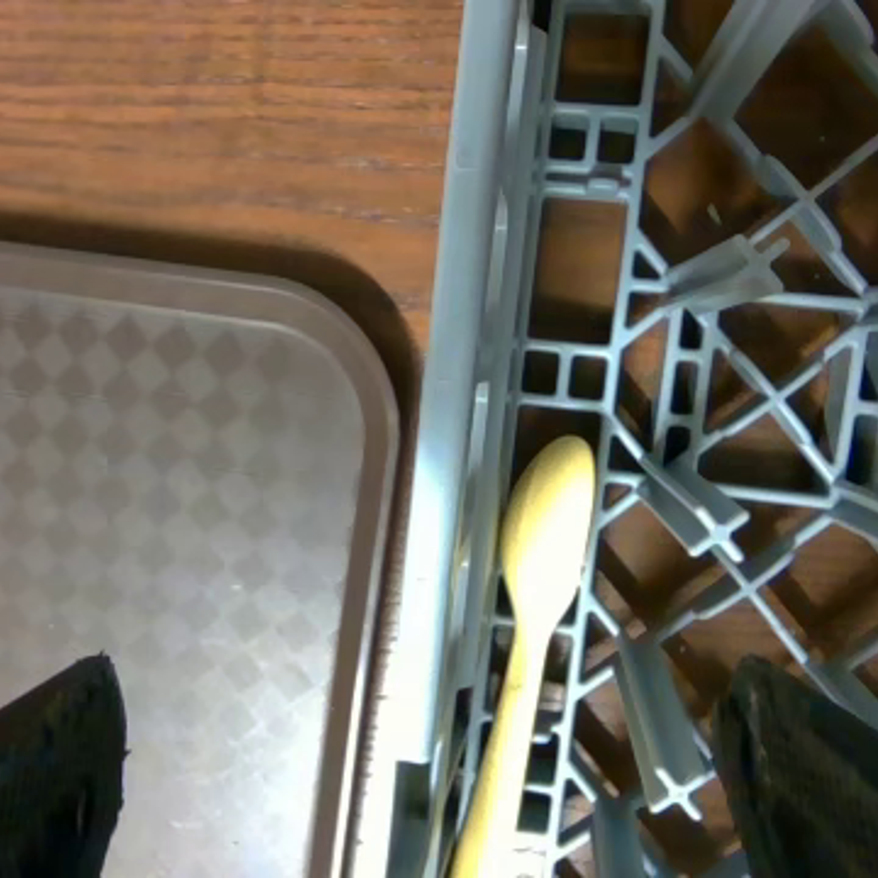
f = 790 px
> teleop check: sideways distance from claw to the yellow spoon?
For the yellow spoon: 3.6 cm right.
> How much approach distance remains between the fingertips and the yellow spoon?
Around 11.4 cm to go.
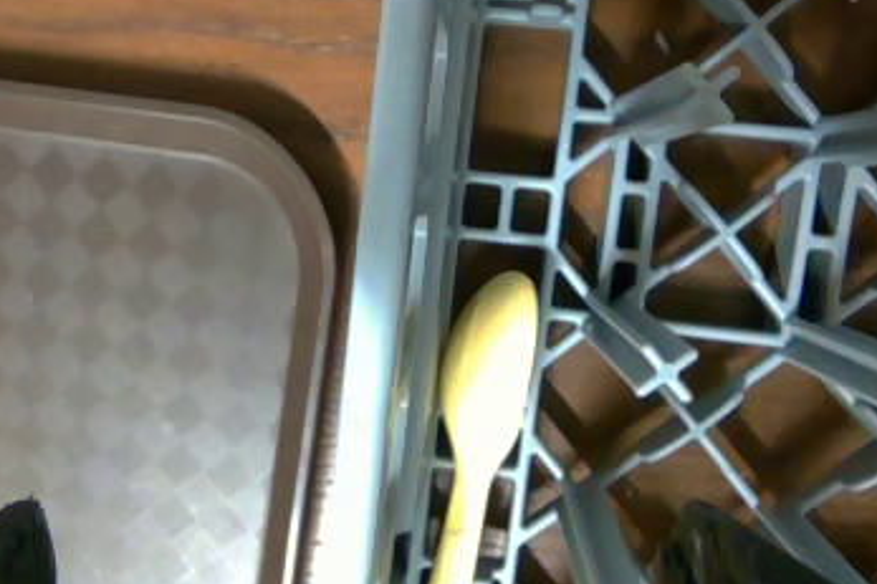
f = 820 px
> teleop check: sideways distance from claw to the yellow spoon?
For the yellow spoon: 3.6 cm right.
> How much approach distance remains between the fingertips and the yellow spoon?
Around 11.4 cm to go.
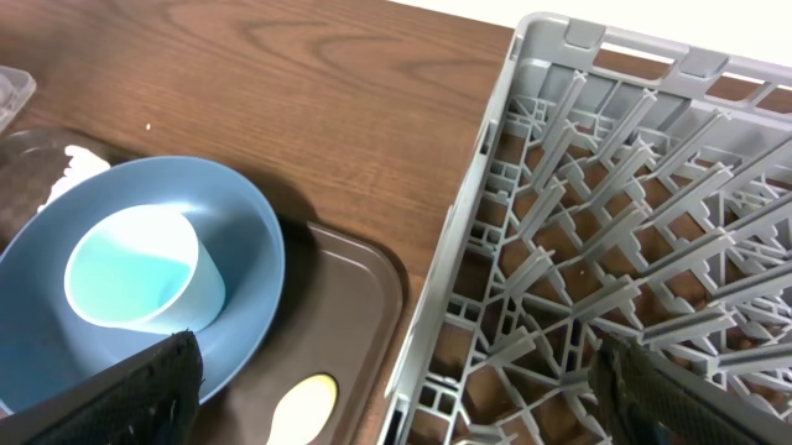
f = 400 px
> teleop check: sideways distance from claw to the blue plate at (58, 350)?
For the blue plate: 24.1 cm left.
> How much approach distance remains between the fingertips and the blue plate?
Around 14.8 cm to go.
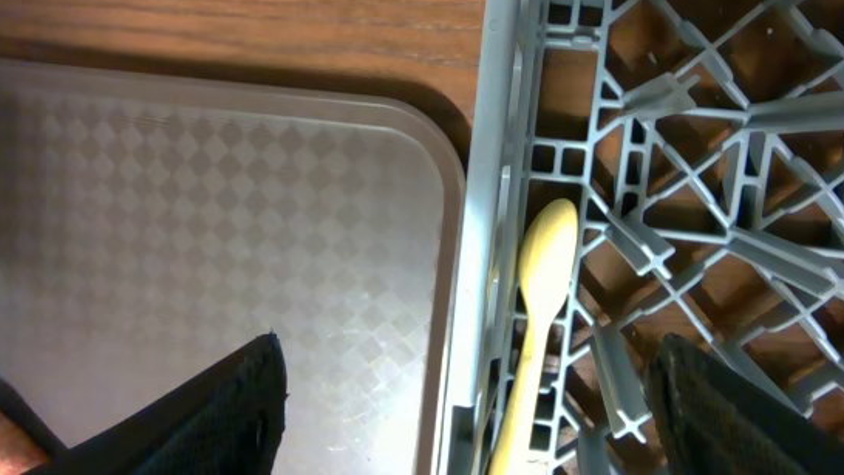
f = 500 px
> teleop check: sideways distance from claw to the yellow spoon?
For the yellow spoon: 3.6 cm right.
> How much approach distance remains between the fingertips and the yellow spoon?
Around 11.3 cm to go.
